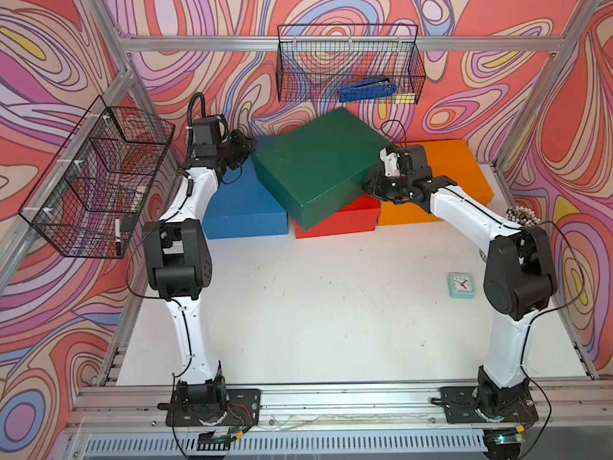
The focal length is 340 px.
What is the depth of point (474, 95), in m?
1.055
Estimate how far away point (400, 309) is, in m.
0.901
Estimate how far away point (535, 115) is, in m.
1.070
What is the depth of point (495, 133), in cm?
118.0
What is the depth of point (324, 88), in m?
1.053
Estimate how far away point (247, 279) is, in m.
0.966
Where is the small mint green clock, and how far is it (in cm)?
(461, 288), 91.1 cm
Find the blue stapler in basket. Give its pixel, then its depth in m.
(369, 88), 0.831 m
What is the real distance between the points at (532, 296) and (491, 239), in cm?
10.6
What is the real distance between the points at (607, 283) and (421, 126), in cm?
66.2
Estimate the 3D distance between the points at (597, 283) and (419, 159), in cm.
54.4
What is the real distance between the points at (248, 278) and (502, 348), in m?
0.643
